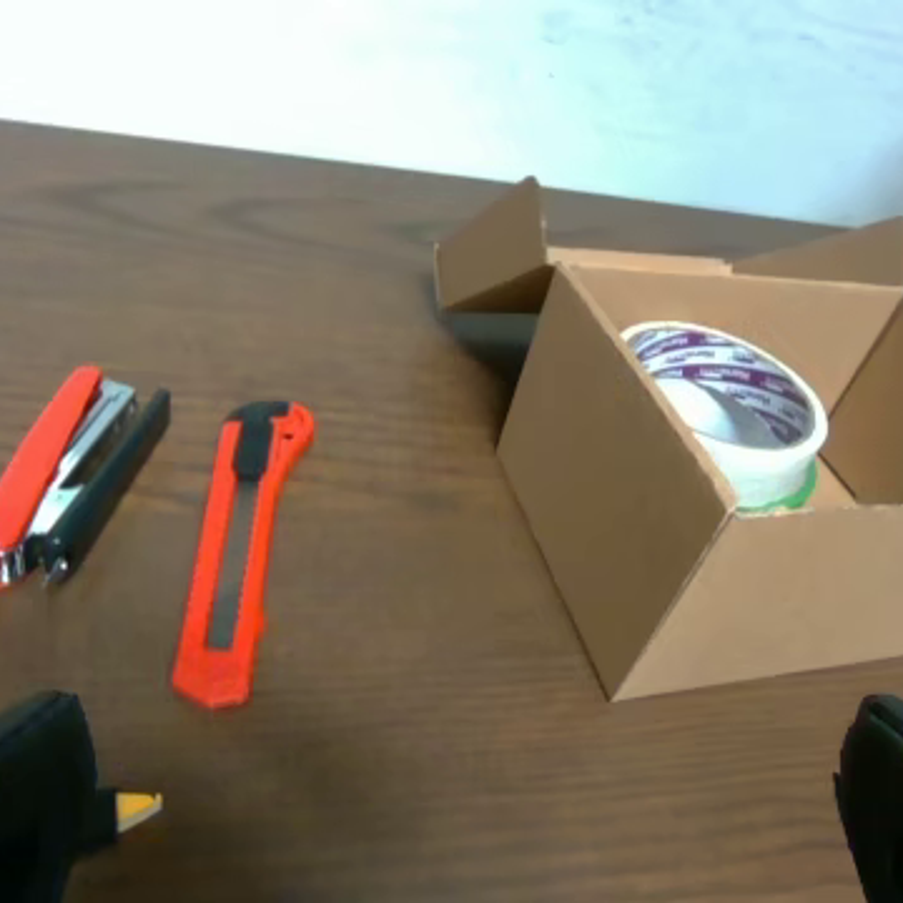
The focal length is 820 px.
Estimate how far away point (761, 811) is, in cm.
26.8
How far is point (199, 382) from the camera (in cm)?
36.7
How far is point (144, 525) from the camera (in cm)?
29.8
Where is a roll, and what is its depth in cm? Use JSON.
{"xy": [746, 402], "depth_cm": 34.7}
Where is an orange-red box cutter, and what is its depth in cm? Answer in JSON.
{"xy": [267, 430], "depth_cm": 34.0}
